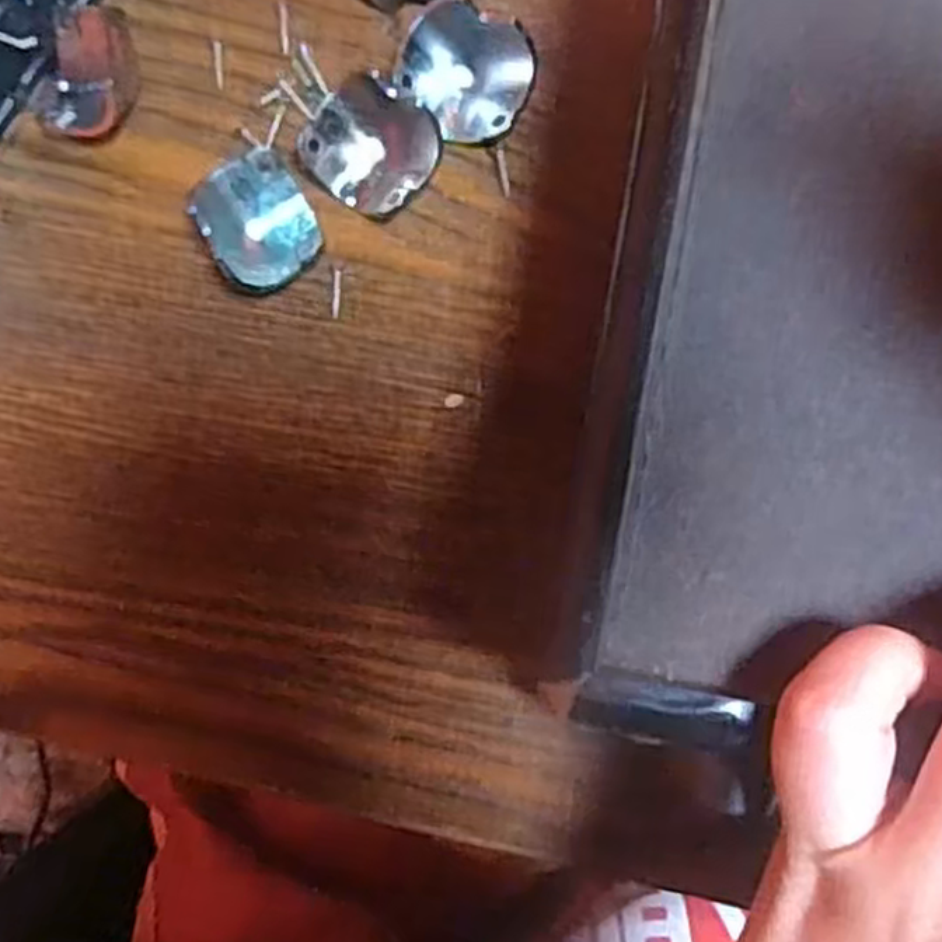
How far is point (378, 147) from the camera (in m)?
0.27
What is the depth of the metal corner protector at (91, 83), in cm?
29.5
